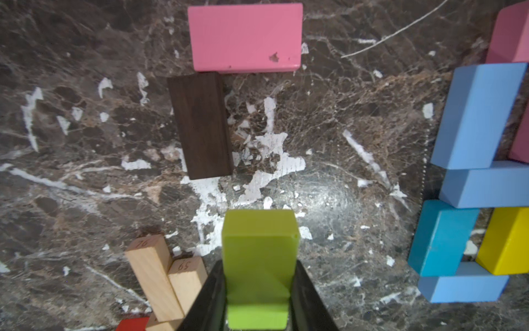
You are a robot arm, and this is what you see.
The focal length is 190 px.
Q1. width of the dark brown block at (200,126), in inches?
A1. About 1.2 inches.

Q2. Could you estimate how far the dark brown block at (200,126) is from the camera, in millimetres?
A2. About 113 millimetres.

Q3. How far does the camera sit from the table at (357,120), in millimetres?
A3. About 129 millimetres.

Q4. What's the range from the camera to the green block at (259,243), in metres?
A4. About 0.072 metres.

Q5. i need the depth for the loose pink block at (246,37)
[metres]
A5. About 0.100 metres.

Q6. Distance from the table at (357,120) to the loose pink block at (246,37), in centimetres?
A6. About 8.8 centimetres.

